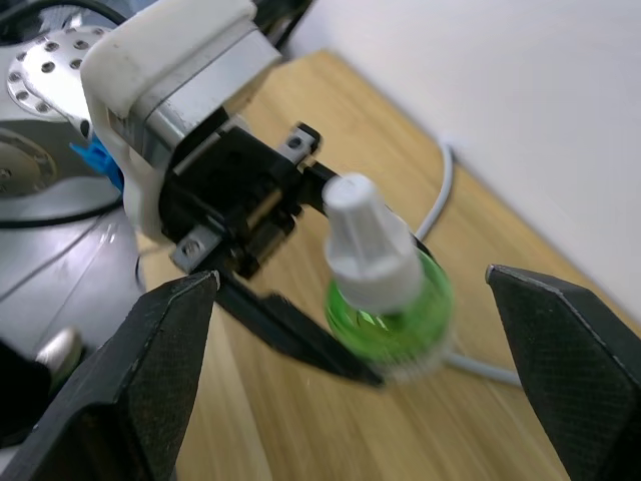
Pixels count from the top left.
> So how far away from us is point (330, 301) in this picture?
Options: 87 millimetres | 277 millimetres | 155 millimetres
155 millimetres
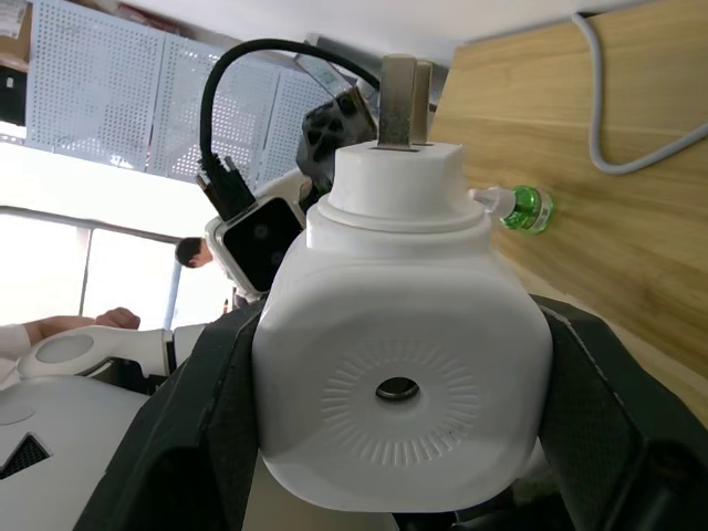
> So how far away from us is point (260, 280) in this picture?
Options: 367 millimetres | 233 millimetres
233 millimetres
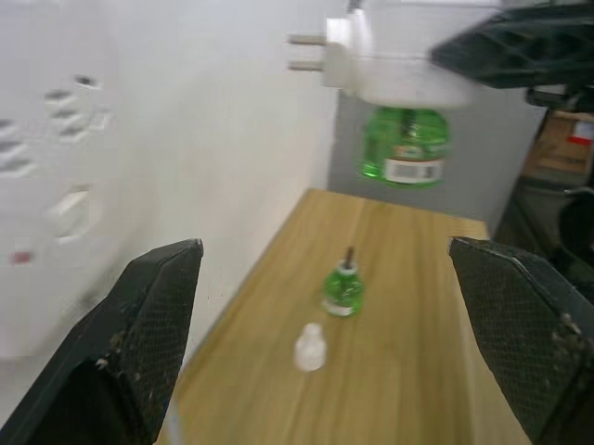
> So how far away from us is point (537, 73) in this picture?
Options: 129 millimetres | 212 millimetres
129 millimetres
